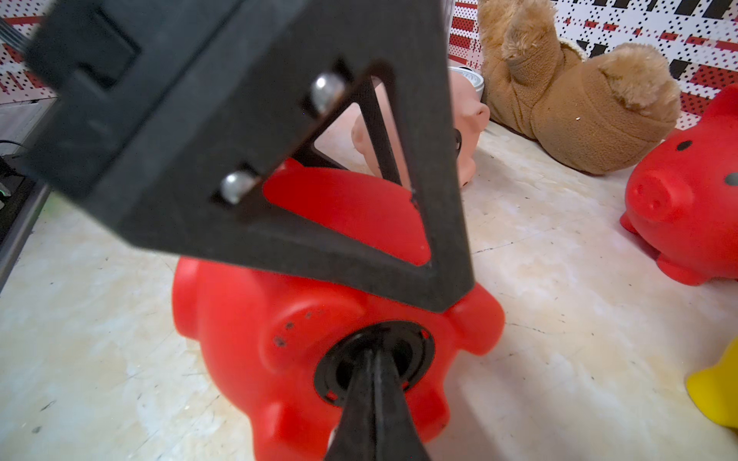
Relative to the jaws and in their own frame, the glossy red piggy bank at (665, 205) is 20.2 cm right, 2.0 cm up and 10.4 cm forward.
The sideways and vertical offset from the gripper's axis to the pale pink piggy bank at (470, 111) is 7.7 cm right and 7.3 cm up.
To be level with the pale pink piggy bank at (470, 111), the gripper must still advance 16.1 cm.
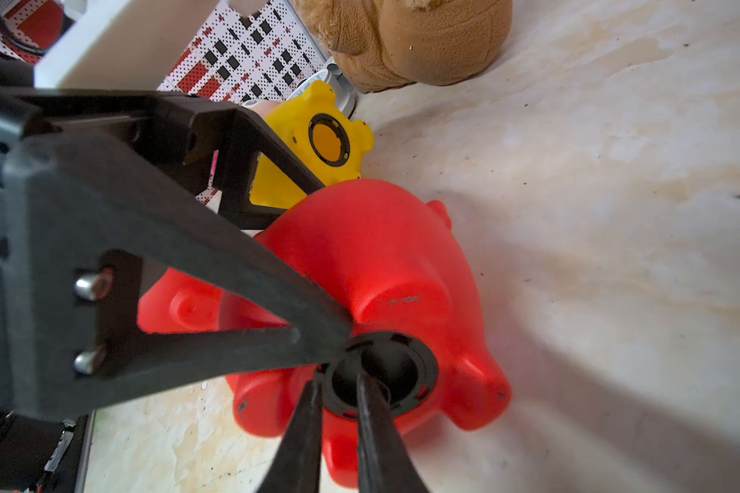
Relative to the jaws and in their own frame, the glossy red piggy bank at (369, 242) is 1.0 cm right, 4.3 cm up and 2.2 cm forward.
